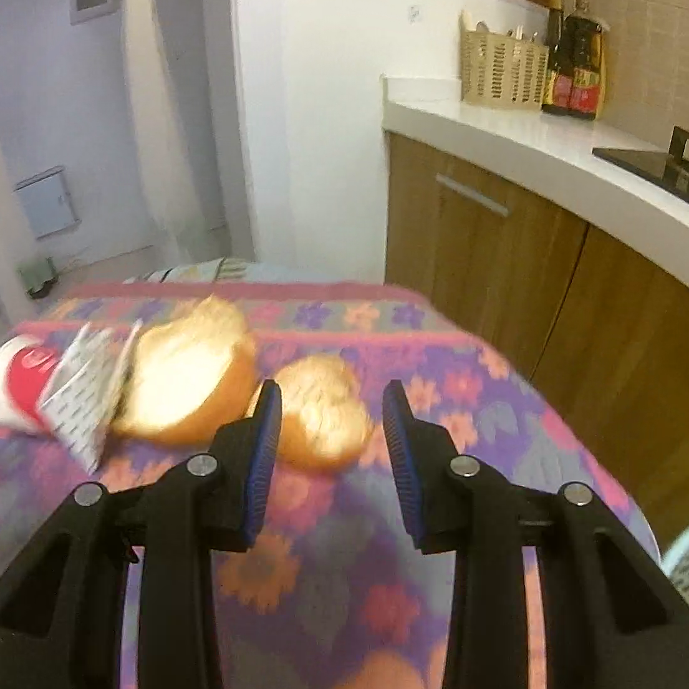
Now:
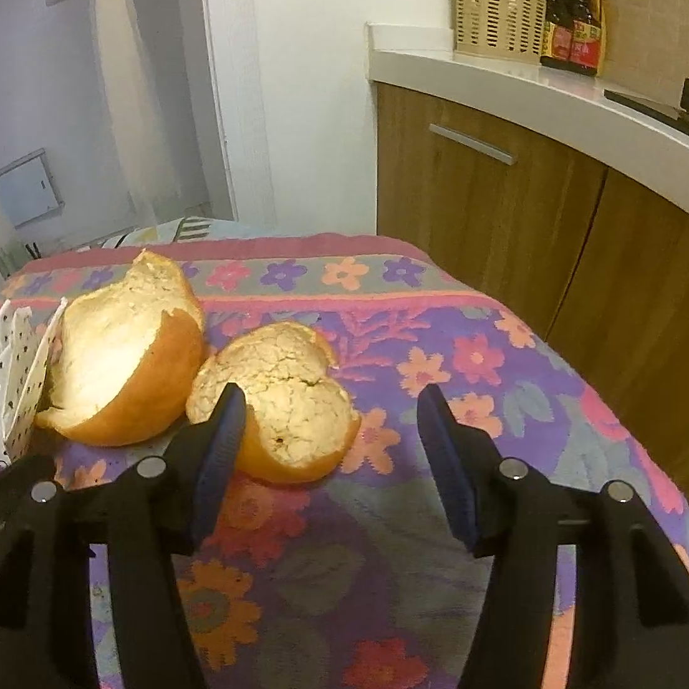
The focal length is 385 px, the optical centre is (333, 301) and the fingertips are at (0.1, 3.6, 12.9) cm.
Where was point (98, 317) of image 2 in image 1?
[166, 345]
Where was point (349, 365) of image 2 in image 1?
[365, 388]
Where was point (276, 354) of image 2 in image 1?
[311, 378]
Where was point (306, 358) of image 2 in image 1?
[333, 382]
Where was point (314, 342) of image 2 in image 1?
[342, 370]
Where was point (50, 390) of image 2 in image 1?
[123, 402]
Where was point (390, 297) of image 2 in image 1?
[397, 336]
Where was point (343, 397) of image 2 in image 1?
[361, 411]
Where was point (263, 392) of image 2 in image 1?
[304, 405]
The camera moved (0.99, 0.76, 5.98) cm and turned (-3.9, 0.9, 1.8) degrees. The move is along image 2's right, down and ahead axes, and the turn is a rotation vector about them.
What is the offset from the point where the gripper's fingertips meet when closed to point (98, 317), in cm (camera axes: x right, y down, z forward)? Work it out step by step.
In image 1: (166, 345)
Lens distortion: too large to triangulate
Depth: about 17.0 cm
Right of the camera: about -12.0 cm
Down from the camera: about 0.8 cm
From the fingertips = (right, down, depth) - fingertips = (-12.0, 0.8, 17.0) - (0.1, 3.6, 12.9) = (-12.1, -2.8, 4.1) cm
Between the fingers? no
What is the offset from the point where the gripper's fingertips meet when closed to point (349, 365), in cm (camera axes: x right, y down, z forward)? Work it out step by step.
In image 1: (365, 388)
Lens distortion: small
With the camera's turn undone = (365, 388) rotated by (3.9, -0.9, -1.8) degrees = (361, 360)
Parallax in x = 361 - 349 = 12 px
Pixels from centre = 361 - 333 = 28 px
Depth = (focal length * move right - pixels from centre * move ahead) / parallax = (385 * 0.99 - 28 * 5.98) / 12 = (381.15 - 167.44) / 12 = 213.71 / 12 = 17.8 cm
Right of the camera = (x - centre x) * depth / focal length = (349 - 333) * 17.8 / 385 = 0.7 cm
Down from the camera = (y - centre y) * depth / focal length = (365 - 301) * 17.8 / 385 = 3.0 cm
From the fingertips = (right, down, depth) - fingertips = (0.7, 3.0, 17.8) - (0.1, 3.6, 12.9) = (0.6, -0.6, 4.9) cm
Between the fingers? no
